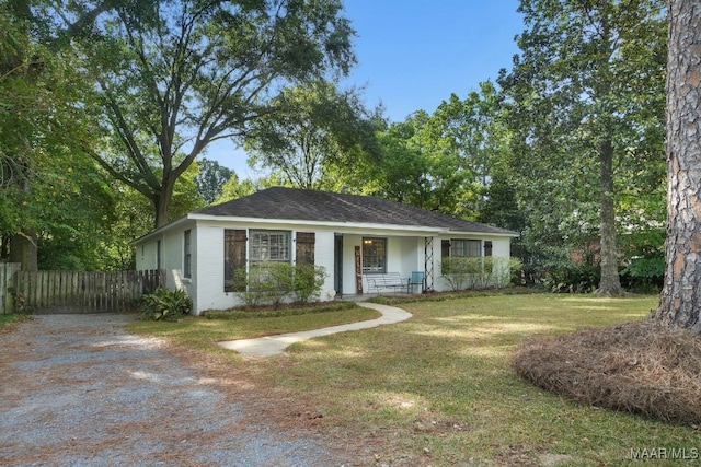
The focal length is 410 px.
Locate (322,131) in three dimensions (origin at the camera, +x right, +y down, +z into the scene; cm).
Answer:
(-131, -477, 1938)

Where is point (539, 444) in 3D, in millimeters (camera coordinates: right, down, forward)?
(1386, 1550, 3037)

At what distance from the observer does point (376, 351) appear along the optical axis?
6.16m

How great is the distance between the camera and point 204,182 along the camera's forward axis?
56.5 metres

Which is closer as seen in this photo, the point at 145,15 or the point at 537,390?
the point at 537,390

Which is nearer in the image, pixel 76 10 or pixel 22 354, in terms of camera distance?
pixel 22 354

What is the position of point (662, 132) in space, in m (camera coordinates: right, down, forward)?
(9.80, -3.17, 13.02)

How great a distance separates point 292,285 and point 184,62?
10879 mm

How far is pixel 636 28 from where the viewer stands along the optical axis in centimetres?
1393

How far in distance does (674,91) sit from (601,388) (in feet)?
11.2

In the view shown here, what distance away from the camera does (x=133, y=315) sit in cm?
1129

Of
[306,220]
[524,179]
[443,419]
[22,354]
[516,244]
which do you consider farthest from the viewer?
[516,244]

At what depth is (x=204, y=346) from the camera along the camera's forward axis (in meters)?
6.81

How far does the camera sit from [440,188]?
80.9ft

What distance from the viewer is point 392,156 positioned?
949 inches

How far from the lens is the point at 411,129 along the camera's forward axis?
27.7 metres

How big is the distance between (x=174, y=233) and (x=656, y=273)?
17310mm

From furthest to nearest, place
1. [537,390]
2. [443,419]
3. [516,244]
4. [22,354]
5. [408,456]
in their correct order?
[516,244]
[22,354]
[537,390]
[443,419]
[408,456]

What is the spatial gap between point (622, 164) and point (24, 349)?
679 inches

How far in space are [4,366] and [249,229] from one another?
6486 millimetres

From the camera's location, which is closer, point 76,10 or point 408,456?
point 408,456

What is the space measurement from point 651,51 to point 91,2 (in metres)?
18.5

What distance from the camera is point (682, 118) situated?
448cm
